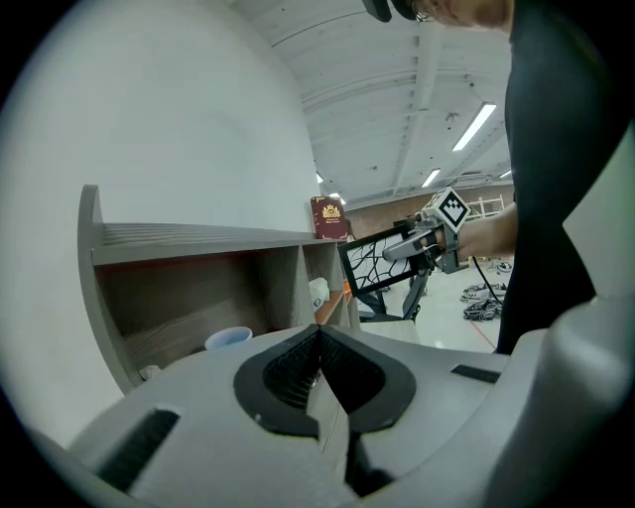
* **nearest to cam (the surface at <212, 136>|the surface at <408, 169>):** The surface at <212, 136>.
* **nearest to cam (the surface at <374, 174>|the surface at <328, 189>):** The surface at <374, 174>.
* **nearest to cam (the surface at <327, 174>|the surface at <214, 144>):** The surface at <214, 144>.
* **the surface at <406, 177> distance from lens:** 3.61 meters.
